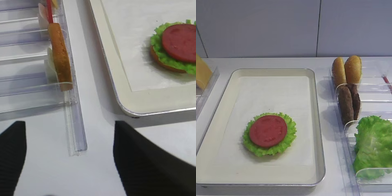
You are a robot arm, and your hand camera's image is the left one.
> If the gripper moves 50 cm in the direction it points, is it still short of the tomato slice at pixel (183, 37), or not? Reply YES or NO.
NO
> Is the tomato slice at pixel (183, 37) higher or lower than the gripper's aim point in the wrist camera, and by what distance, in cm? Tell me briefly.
Offset is 2.7 cm up.
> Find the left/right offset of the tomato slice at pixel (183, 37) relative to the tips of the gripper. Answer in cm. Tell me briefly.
For the tomato slice at pixel (183, 37): 19.2 cm right.
